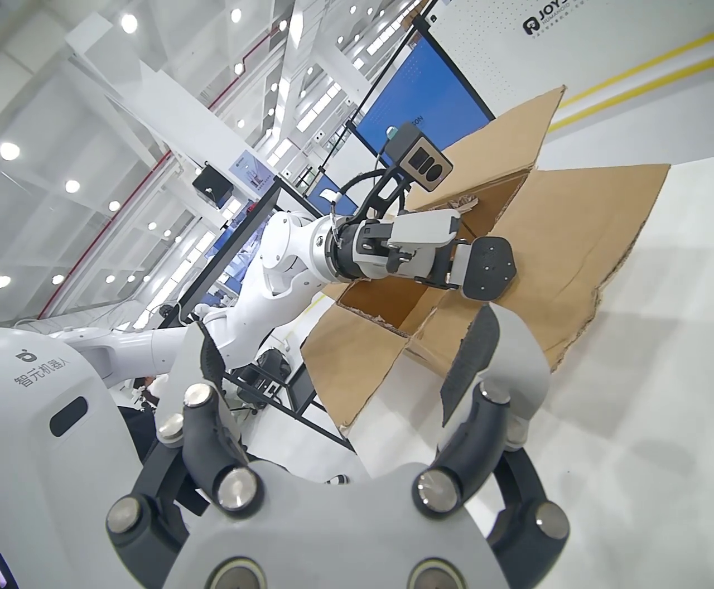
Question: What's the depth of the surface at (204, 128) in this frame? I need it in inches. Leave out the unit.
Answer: 136.1

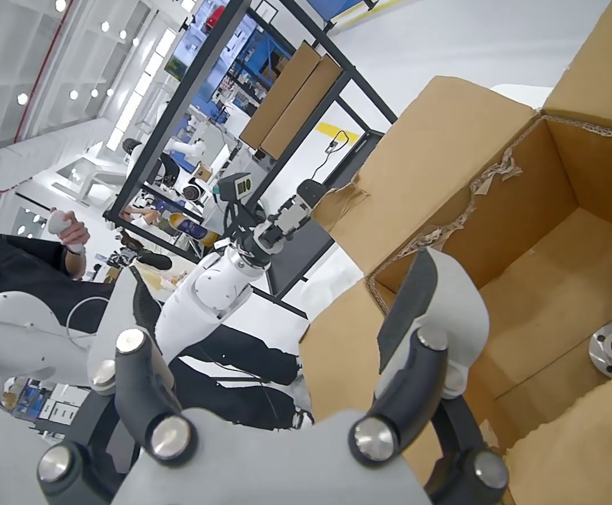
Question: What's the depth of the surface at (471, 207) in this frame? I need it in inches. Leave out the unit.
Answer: 11.9

